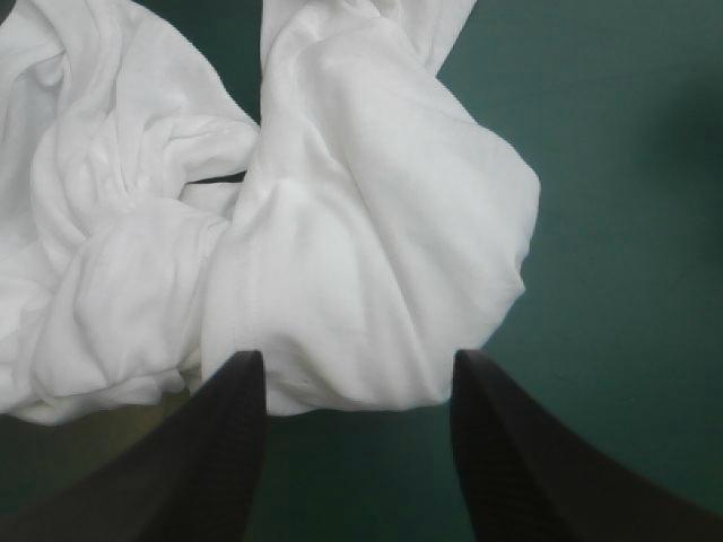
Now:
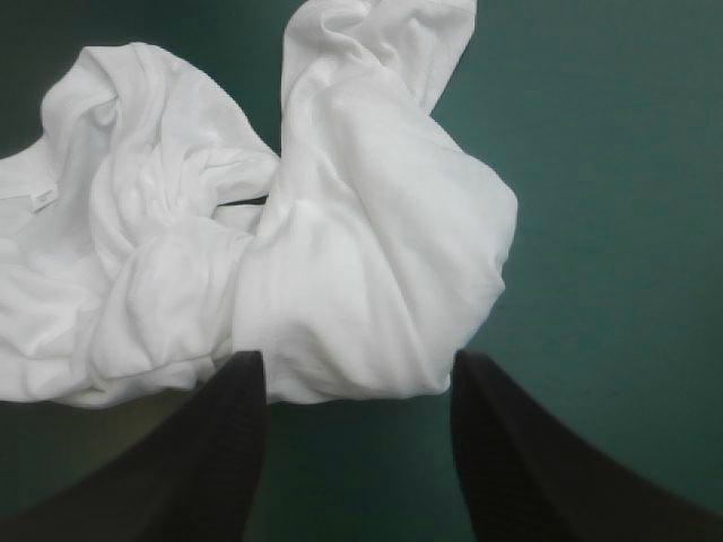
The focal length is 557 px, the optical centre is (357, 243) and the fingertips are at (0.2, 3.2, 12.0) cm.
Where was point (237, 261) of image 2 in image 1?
[208, 256]
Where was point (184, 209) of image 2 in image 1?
[145, 190]
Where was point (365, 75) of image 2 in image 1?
[361, 28]
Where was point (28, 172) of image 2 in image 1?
out of view
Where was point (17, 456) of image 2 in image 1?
out of view
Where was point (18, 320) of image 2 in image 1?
out of view
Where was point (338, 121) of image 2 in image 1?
[329, 85]
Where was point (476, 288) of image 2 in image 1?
[491, 292]
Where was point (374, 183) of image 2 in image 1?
[371, 162]
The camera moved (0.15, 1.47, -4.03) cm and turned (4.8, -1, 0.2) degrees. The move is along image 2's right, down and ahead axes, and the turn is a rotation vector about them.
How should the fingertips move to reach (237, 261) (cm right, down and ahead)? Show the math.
Same point in image 1: (208, 256)
Lens distortion: small
Without the rotation = (208, 256) rotated by (-4.8, 1, -0.2) degrees = (218, 303)
Shift in y = 303 - 261 = 42 px
Pixels from centre = 303 - 243 = 60 px
Depth = (focal length × move down - pixels from centre × move ahead) / shift = (557 × 1.47 - 60 × (-4.03)) / 42 = (818.79 - (-241.8)) / 42 = 1060.59 / 42 = 25.3 cm
Right of the camera = (x - centre x) × depth / focal length = (237 - 357) × 25.3 / 557 = -5.5 cm
Down from the camera = (y - centre y) × depth / focal length = (261 - 243) × 25.3 / 557 = 0.8 cm
From the fingertips = (right, down, depth) - fingertips = (-5.5, 0.8, 25.3) - (0.2, 3.2, 12.0) = (-5.7, -2.4, 13.3) cm
Between the fingers? no
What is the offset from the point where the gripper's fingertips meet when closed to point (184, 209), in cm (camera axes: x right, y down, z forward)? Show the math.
Same point in image 1: (145, 190)
Lens distortion: small
Without the rotation = (145, 190) rotated by (-4.8, 1, -0.2) degrees = (157, 238)
Shift in y = 238 - 209 = 29 px
Pixels from centre = 238 - 243 = -5 px
Depth = (focal length × move down - pixels from centre × move ahead) / shift = (557 × 1.47 - (-5) × (-4.03)) / 29 = (818.79 - 20.15) / 29 = 798.64 / 29 = 27.5 cm
Right of the camera = (x - centre x) × depth / focal length = (184 - 357) × 27.5 / 557 = -8.5 cm
Down from the camera = (y - centre y) × depth / focal length = (209 - 243) × 27.5 / 557 = -1.7 cm
From the fingertips = (right, down, depth) - fingertips = (-8.5, -1.7, 27.5) - (0.2, 3.2, 12.0) = (-8.7, -4.9, 15.5) cm
Between the fingers? no
